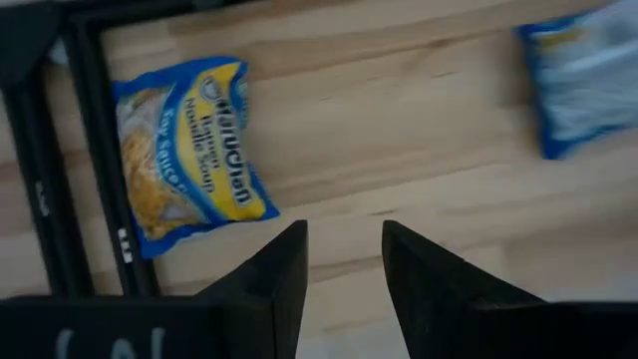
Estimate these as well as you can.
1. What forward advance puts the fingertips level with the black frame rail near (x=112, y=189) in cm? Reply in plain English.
15.1 cm or so.
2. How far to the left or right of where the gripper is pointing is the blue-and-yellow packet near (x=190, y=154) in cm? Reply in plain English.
About 10.6 cm to the left, I think.
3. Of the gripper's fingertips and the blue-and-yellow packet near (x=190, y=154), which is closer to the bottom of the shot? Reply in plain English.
The gripper's fingertips are closer to the bottom edge than the blue-and-yellow packet near (x=190, y=154).
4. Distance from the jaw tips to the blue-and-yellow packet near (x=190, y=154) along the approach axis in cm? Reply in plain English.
That'd be 13.2 cm.
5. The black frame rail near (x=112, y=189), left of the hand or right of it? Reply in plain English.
From what I can see, left.
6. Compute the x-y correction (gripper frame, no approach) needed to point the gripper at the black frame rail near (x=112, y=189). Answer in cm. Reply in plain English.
Go 18.4 cm to the left and 4.1 cm down.
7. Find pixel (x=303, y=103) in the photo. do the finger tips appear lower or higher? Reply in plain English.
The finger tips are lower in the photo.
